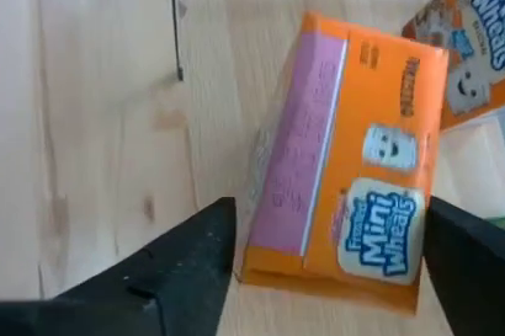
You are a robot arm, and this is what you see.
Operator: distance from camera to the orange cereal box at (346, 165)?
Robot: 9.7 cm
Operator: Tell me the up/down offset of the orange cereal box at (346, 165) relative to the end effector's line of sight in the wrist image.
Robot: 1.8 cm up
